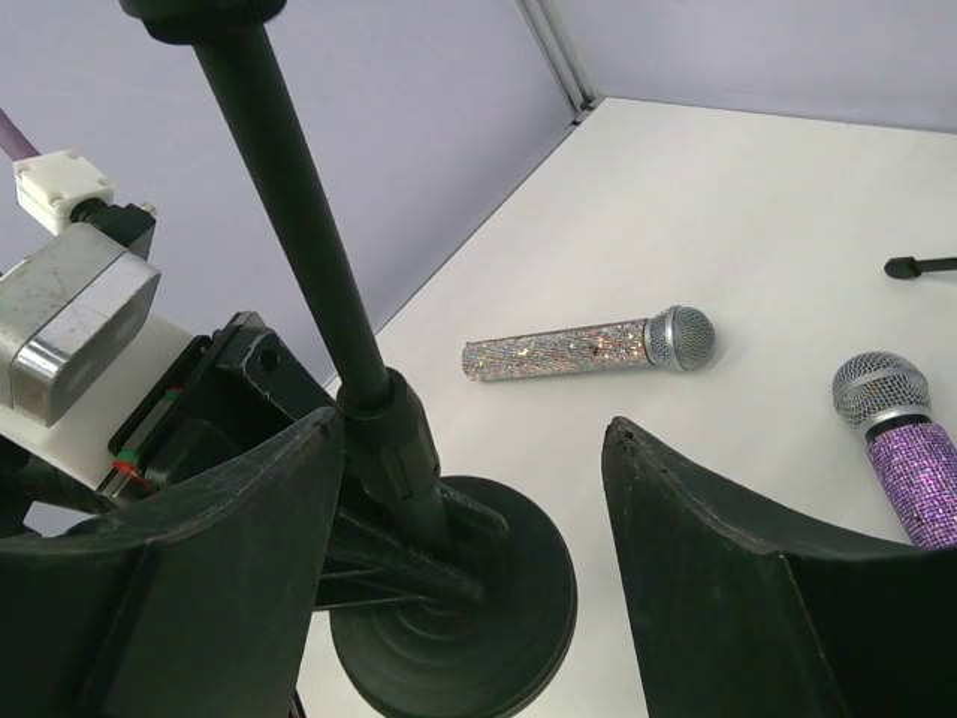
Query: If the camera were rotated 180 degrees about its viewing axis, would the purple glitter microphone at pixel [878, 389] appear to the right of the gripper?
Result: No.
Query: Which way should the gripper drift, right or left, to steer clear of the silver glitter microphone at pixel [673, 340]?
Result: Left.
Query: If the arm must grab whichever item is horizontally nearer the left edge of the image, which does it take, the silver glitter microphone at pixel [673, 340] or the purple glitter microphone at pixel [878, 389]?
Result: The silver glitter microphone.
